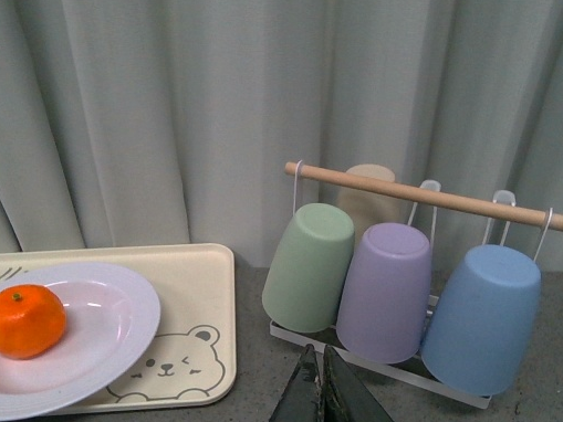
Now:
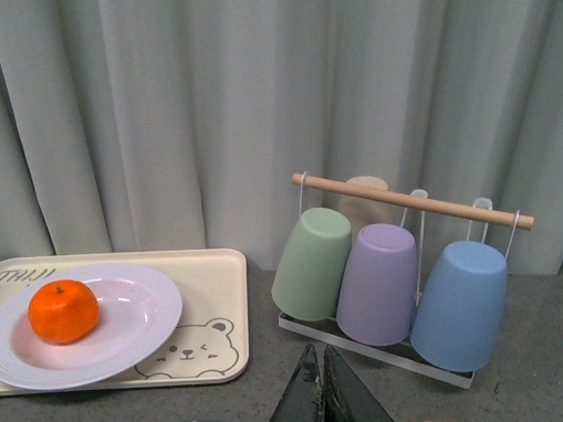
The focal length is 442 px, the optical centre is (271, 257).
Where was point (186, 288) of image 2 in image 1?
[166, 290]
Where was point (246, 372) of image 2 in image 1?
[233, 391]
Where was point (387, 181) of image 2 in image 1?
[393, 170]
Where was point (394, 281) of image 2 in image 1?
[405, 292]
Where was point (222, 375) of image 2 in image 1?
[206, 395]
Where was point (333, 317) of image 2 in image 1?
[332, 326]
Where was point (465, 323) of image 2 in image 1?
[489, 342]
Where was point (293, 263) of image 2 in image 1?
[287, 268]
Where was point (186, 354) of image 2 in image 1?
[165, 369]
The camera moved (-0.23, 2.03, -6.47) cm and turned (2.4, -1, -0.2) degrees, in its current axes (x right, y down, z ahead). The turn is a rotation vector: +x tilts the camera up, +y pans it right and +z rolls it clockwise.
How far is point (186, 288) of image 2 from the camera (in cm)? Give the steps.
Match in image 1: (166, 290)
Lens distortion: small
Without the rotation = (166, 290) rotated by (-2.4, 1, 0.2) degrees = (174, 308)
Parallax in y = 308 - 288 = 20 px
Pixels from centre = 308 - 257 = 51 px
Depth = (focal length * move down - pixels from centre * move ahead) / parallax = (442 * 2.03 - 51 * (-6.47)) / 20 = (897.26 - (-329.97)) / 20 = 1227.23 / 20 = 61.4 cm
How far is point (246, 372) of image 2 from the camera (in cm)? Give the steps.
Match in image 1: (233, 391)
Lens distortion: small
Without the rotation = (233, 391) rotated by (-2.4, 1, 0.2) degrees = (240, 411)
Parallax in y = 411 - 372 = 39 px
Pixels from centre = 411 - 257 = 154 px
Depth = (focal length * move down - pixels from centre * move ahead) / parallax = (442 * 2.03 - 154 * (-6.47)) / 39 = (897.26 - (-996.38)) / 39 = 1893.64 / 39 = 48.6 cm
